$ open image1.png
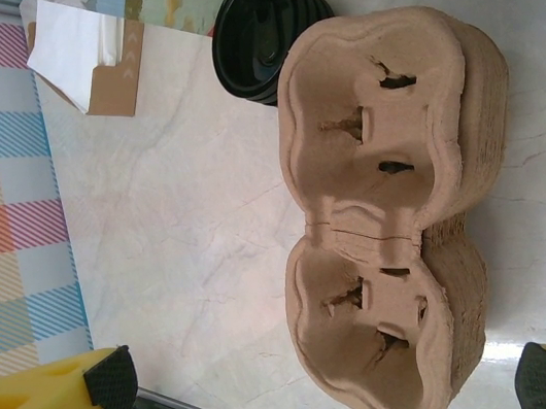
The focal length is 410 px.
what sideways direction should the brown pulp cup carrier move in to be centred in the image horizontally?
left
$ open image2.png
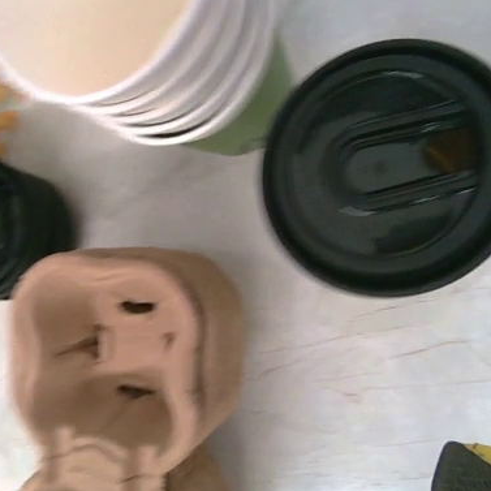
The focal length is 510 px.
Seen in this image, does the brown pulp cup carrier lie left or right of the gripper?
left
